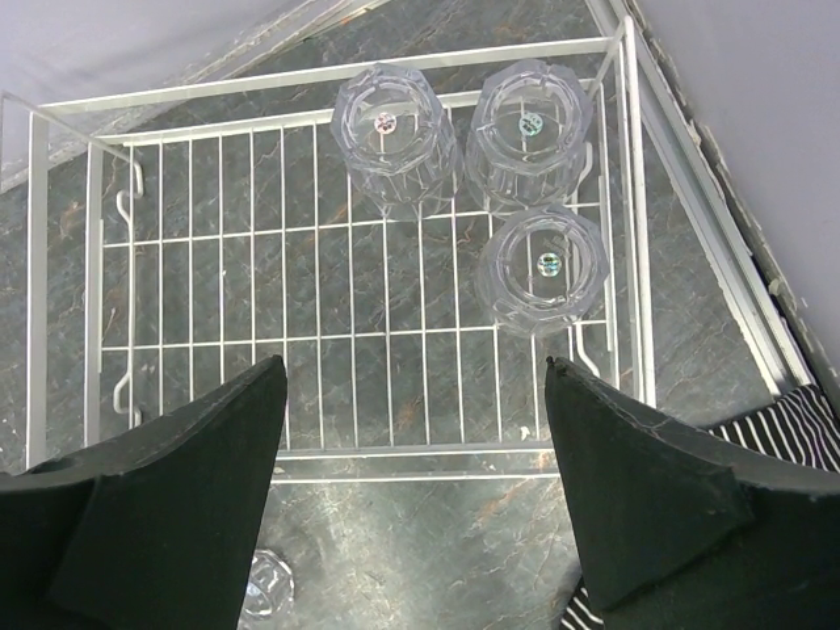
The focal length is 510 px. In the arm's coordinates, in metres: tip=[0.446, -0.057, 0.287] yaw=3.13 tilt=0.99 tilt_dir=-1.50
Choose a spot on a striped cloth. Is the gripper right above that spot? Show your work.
Striped cloth: at (797, 429)
Going straight down, the gripper lands at: (460, 369)
Gap right in the image ≈ 0.255 m
Gap up in the image ≈ -0.047 m
Image right, in the arm's axes = (cos(yaw), sin(yaw)) = (cos(3.13), sin(3.13)) = (-1.000, 0.012)
Image up, in the arm's axes = (-sin(yaw), cos(yaw)) = (-0.012, -1.000)
Move = gap right · image right + gap up · image up = 0.255 · (-1.000, 0.012) + (-0.047) · (-0.012, -1.000) = (-0.254, 0.050) m
Target = tip + move = (0.446, -0.057) + (-0.254, 0.050) = (0.192, -0.007) m
Length of the move = √((-0.254)² + 0.050²) = 0.259 m
Lined up (within 0.02 m)? 0.259 ≥ 0.02, so no
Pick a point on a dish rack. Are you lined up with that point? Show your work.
Dish rack: at (403, 394)
Going straight down, the gripper lands at: (460, 369)
Gap right in the image ≈ -0.047 m
Gap up in the image ≈ -0.020 m
Image right, in the arm's axes = (cos(yaw), sin(yaw)) = (cos(3.13), sin(3.13)) = (-1.000, 0.012)
Image up, in the arm's axes = (-sin(yaw), cos(yaw)) = (-0.012, -1.000)
Move = gap right · image right + gap up · image up = -0.047 · (-1.000, 0.012) + (-0.020) · (-0.012, -1.000) = (0.047, 0.019) m
Target = tip + move = (0.446, -0.057) + (0.047, 0.019) = (0.493, -0.038) m
Length of the move = √(0.047² + 0.019²) = 0.051 m
Lined up (within 0.02 m)? 0.051 ≥ 0.02, so no
